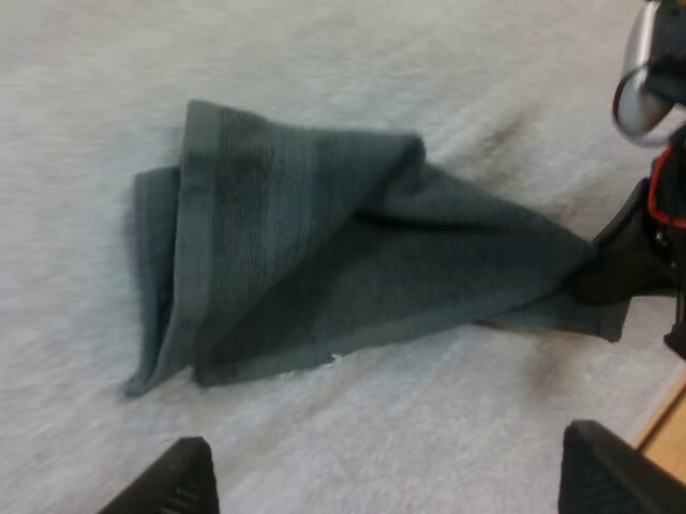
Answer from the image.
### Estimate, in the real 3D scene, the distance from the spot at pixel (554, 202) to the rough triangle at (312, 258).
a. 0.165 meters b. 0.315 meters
a. 0.165 meters

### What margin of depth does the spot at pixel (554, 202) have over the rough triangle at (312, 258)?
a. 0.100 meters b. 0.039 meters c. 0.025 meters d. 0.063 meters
d. 0.063 meters

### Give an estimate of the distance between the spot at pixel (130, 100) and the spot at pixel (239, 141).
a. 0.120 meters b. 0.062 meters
b. 0.062 meters

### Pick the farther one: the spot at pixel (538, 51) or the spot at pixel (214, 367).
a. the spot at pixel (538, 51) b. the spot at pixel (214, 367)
a. the spot at pixel (538, 51)

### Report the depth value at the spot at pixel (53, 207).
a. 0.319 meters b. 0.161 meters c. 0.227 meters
a. 0.319 meters

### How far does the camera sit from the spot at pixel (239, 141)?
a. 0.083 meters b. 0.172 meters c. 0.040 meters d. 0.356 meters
d. 0.356 meters

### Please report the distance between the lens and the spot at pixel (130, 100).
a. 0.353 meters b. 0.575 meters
a. 0.353 meters

